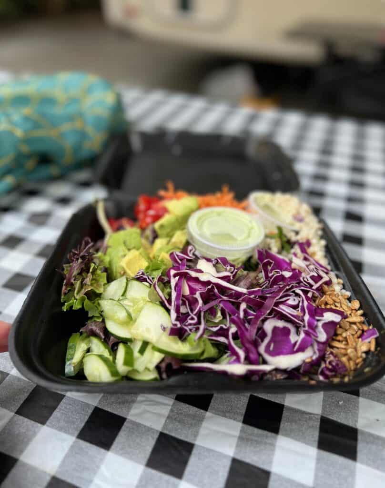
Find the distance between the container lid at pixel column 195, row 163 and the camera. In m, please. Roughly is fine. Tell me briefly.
Close to 0.63 m.
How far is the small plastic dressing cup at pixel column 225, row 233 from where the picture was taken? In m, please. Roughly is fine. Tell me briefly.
Roughly 0.46 m.
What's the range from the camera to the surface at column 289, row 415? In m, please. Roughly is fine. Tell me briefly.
Its depth is about 0.39 m.
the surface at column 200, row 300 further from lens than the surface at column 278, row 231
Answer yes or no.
No.
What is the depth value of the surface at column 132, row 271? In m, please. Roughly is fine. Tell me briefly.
Approximately 0.42 m.
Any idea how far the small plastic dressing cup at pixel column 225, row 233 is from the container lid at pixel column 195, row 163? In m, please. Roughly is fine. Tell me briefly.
They're about 0.19 m apart.
